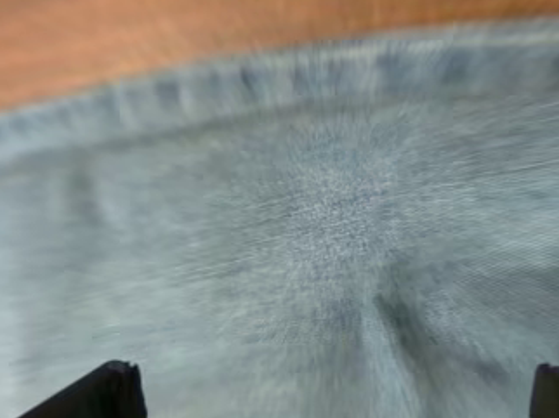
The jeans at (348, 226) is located 6.6 cm from the end effector's fingertips.
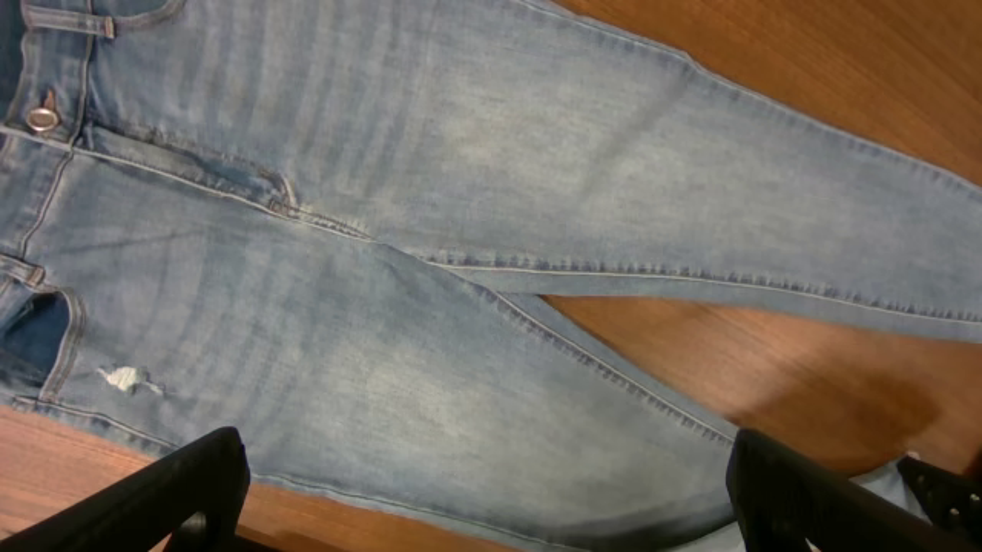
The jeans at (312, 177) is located 32.3 cm from the end effector's fingertips.
